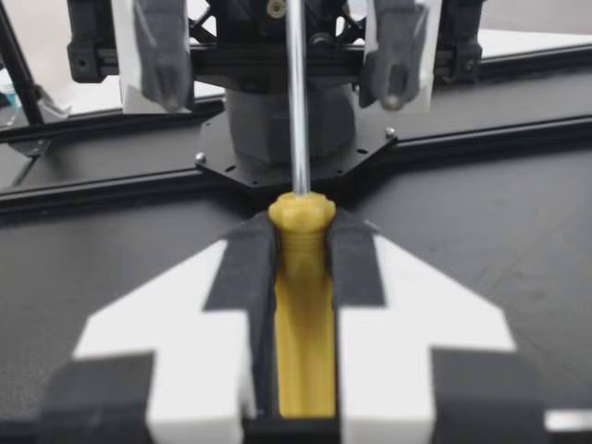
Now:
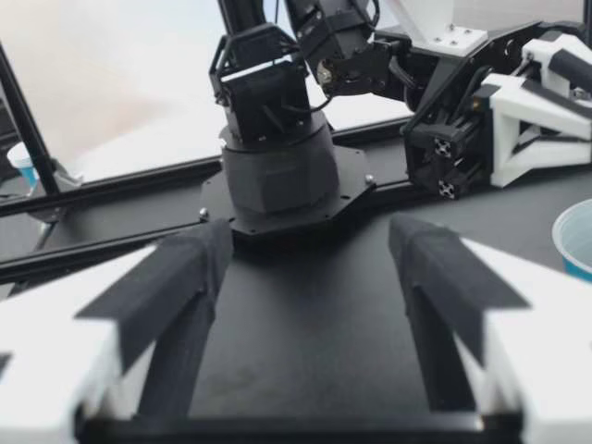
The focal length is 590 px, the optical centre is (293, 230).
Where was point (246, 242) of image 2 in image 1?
[247, 195]
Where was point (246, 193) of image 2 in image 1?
[250, 139]
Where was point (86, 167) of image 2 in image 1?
[75, 97]
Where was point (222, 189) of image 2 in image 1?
[223, 132]
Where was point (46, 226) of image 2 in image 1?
[27, 159]
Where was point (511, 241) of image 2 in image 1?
[549, 216]
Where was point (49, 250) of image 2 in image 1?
[26, 187]
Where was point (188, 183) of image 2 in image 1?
[185, 123]
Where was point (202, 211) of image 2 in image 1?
[198, 156]
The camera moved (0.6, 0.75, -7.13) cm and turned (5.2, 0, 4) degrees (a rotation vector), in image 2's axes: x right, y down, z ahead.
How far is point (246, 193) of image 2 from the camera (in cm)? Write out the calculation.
Same point in image 1: (250, 139)
Lens distortion: small
Corrected for the turn = (250, 139) rotated by (-5.2, 0, -4) degrees = (246, 196)
Parallax in y = 196 − 193 = 3 px, too small to triangulate
Estimated depth ≈ 64.3 cm
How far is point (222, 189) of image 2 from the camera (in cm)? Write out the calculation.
Same point in image 1: (223, 132)
Lens distortion: small
Corrected for the turn = (223, 132) rotated by (-5.2, 0, -4) degrees = (219, 191)
Parallax in x = 219 − 222 = -3 px, too small to triangulate
Estimated depth ≈ 71.0 cm
